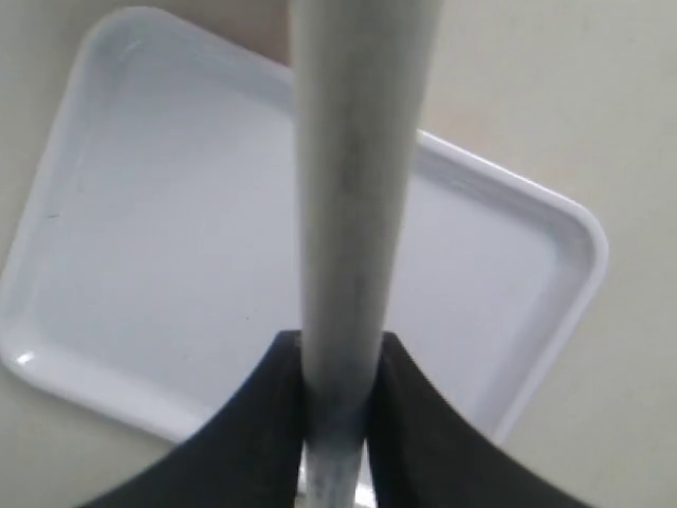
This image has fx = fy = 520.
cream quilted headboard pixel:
No cream quilted headboard in view
tray pixel:
[139, 243]
point [589, 380]–point [483, 162] distance:
13 centimeters
point [659, 387] camera depth:
27 centimeters
